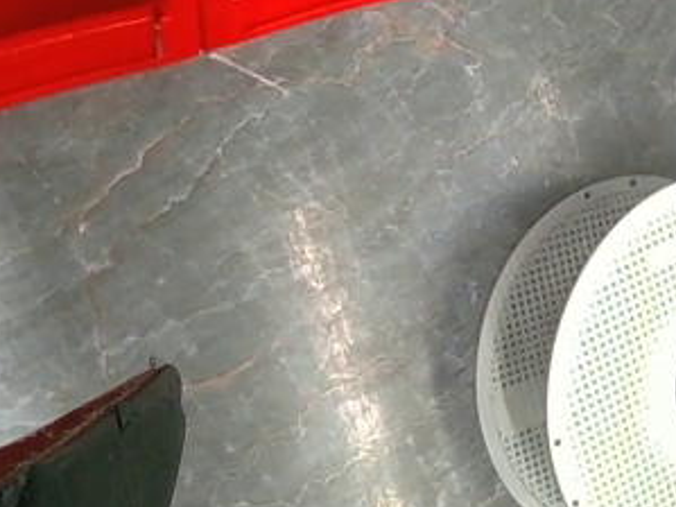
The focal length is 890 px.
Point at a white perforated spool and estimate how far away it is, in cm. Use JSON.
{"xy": [541, 270], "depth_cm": 44.8}
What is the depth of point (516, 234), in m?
0.443
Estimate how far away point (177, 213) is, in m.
0.369
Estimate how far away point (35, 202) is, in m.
0.344
